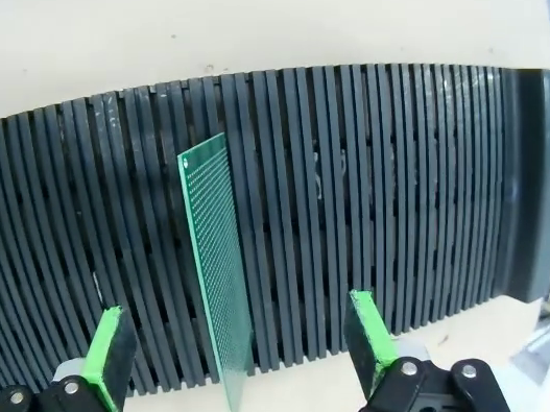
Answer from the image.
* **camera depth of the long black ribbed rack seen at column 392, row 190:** 0.22 m
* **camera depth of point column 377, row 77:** 0.20 m
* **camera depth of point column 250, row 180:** 0.19 m
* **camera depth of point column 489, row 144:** 0.23 m
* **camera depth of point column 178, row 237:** 0.19 m
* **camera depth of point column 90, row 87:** 0.18 m
